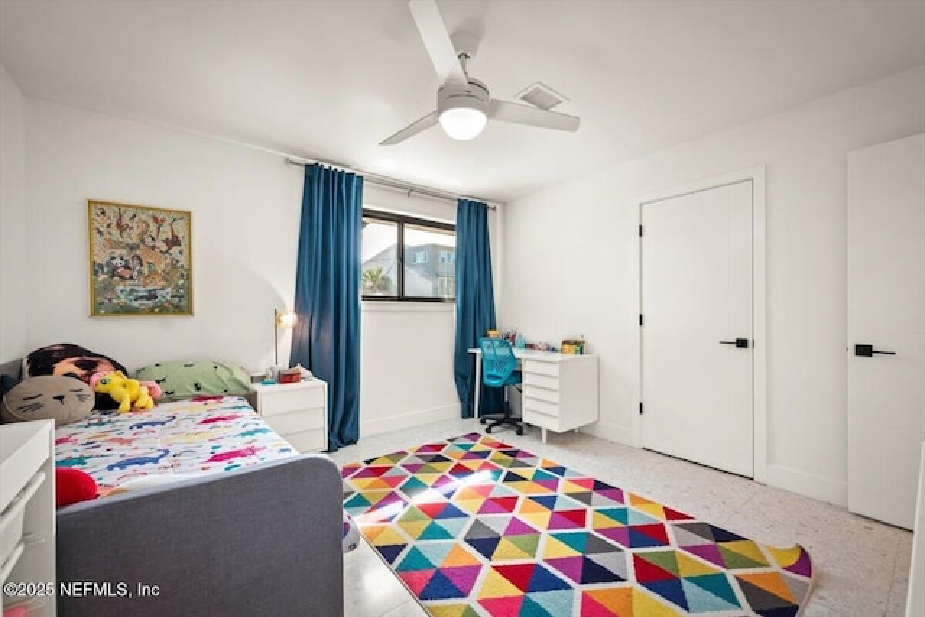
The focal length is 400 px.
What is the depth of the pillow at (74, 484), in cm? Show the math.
Edge pixels: (55, 487), (98, 487)
Actual span: about 10.2 cm
Span in the image = 98 - 55 = 43 px
Distance from the camera = focal length * actual span / span in the image = 400 * 10.2 / 43 = 94.9 cm
